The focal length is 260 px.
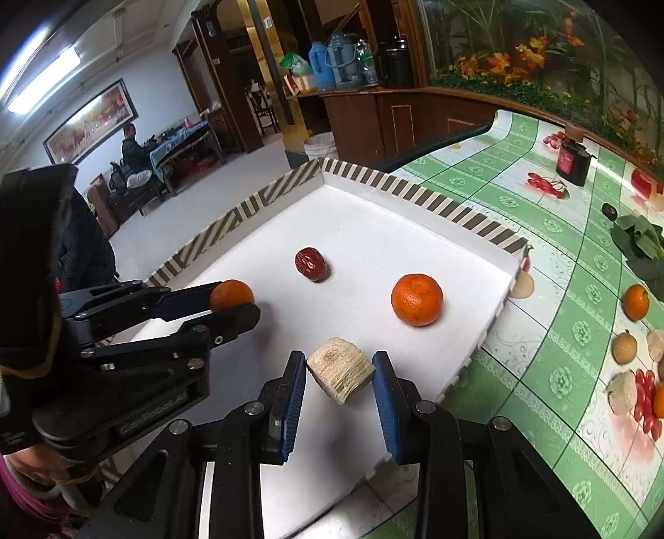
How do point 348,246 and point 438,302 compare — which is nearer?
point 438,302

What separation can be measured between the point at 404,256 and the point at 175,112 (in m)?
5.042

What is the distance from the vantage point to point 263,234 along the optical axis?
0.799 feet

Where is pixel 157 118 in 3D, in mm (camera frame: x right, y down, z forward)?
(-3013, -3018, 2776)

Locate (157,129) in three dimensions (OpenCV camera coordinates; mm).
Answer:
(-3006, -2827, 2888)

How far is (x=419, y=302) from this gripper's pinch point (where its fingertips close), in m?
0.060

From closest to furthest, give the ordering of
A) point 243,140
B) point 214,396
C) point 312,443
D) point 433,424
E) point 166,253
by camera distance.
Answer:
1. point 433,424
2. point 312,443
3. point 214,396
4. point 166,253
5. point 243,140

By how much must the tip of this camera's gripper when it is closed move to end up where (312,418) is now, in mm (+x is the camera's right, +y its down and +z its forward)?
(-14, 35, 7)

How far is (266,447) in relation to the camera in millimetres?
68

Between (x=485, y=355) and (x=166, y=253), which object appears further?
(x=166, y=253)

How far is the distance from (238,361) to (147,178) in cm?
387.4

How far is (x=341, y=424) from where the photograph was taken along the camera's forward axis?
0.430 feet

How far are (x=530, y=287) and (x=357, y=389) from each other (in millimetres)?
159

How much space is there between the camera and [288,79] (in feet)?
4.334

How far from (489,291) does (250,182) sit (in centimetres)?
265.2

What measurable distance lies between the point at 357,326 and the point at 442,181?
222 mm

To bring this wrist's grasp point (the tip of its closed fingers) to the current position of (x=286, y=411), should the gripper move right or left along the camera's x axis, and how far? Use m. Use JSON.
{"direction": "left", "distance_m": 0.017}

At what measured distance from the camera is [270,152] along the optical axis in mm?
2856

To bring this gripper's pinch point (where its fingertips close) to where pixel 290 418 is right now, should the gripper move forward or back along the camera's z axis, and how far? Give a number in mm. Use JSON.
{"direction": "back", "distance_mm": 48}

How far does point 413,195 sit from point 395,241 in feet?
0.145

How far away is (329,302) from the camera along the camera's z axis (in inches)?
7.22

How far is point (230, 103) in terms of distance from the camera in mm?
2527

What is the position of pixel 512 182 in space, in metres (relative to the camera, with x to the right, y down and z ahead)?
(0.231, -0.146, 0.248)

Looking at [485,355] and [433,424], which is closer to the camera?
[433,424]

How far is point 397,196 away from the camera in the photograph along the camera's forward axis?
21.2 centimetres

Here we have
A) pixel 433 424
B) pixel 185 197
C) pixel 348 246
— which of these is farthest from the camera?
pixel 185 197

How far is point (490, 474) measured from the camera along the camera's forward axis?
4.9cm
